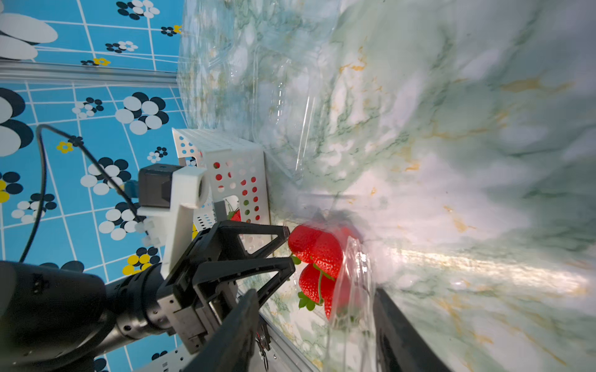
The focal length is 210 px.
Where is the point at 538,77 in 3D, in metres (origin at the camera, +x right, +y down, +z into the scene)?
(0.103, -0.044, 0.092)

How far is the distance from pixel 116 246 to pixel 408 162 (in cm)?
83.0

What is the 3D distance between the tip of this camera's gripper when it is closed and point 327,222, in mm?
115

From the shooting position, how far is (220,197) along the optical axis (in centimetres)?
25.9

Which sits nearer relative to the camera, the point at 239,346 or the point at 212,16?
the point at 239,346

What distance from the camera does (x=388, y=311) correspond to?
0.078 metres

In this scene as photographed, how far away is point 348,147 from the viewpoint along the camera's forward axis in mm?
179

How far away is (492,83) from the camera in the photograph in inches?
4.08

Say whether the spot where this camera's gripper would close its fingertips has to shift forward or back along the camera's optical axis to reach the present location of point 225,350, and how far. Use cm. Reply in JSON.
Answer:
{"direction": "back", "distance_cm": 3.3}

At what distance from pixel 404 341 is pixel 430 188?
9.5 centimetres

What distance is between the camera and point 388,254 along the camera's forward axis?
0.144 m

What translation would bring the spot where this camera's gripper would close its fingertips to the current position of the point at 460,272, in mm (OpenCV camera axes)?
(94, 2, 34)

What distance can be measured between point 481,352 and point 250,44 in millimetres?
358

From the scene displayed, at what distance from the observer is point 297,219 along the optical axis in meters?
0.246

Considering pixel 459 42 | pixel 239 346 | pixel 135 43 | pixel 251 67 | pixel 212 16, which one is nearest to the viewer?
pixel 239 346

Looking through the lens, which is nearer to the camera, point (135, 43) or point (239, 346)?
point (239, 346)

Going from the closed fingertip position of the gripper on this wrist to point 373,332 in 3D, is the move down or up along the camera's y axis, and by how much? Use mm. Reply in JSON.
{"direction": "down", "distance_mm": 19}

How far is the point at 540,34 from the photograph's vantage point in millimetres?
90

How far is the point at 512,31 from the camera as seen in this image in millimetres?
96

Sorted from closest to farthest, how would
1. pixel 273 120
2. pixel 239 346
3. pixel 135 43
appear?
pixel 239 346, pixel 273 120, pixel 135 43

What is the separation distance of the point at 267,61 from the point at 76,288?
10.73 inches

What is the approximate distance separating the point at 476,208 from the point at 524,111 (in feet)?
0.164

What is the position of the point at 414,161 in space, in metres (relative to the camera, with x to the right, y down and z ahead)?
(0.071, -0.013, 0.139)

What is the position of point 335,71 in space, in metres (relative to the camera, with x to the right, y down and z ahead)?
(0.023, -0.088, 0.177)

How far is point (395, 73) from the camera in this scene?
13.9cm

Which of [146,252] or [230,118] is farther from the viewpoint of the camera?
[146,252]

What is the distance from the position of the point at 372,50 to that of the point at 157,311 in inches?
10.78
